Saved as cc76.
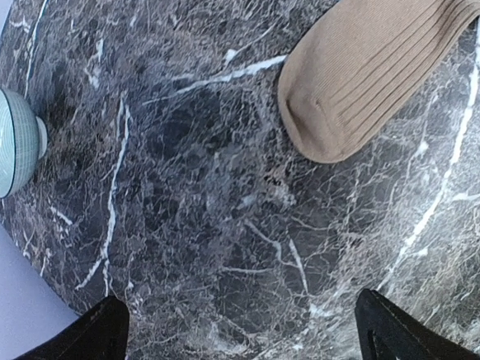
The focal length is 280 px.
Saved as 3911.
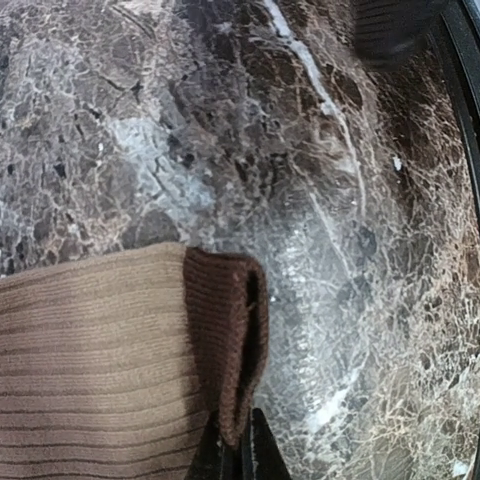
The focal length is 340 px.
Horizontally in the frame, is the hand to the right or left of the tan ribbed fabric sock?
right
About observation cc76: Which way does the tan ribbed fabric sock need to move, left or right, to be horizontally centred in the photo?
left
